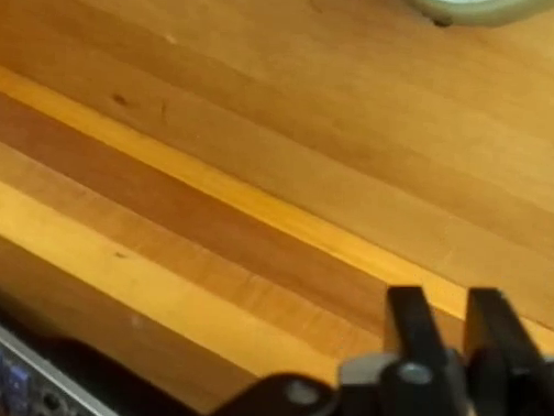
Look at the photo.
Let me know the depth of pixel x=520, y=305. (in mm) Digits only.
378
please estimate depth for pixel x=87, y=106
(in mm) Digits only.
456
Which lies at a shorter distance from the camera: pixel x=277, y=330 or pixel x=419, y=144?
pixel x=277, y=330
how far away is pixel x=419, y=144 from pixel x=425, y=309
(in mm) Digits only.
211
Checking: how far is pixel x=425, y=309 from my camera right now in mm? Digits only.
153
